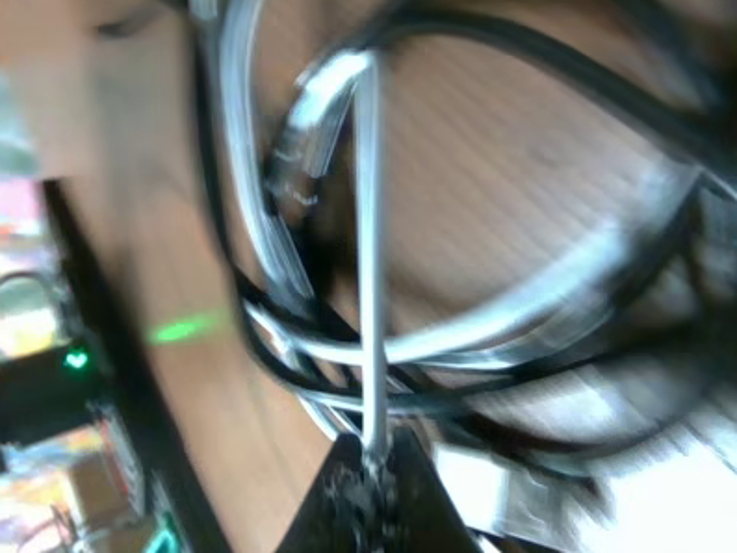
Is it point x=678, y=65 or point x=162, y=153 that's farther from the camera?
point x=162, y=153
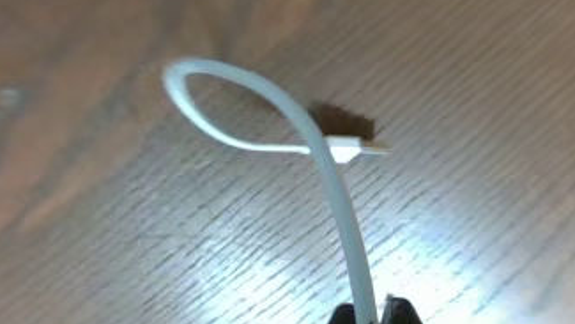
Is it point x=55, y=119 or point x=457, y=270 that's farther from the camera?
point x=457, y=270
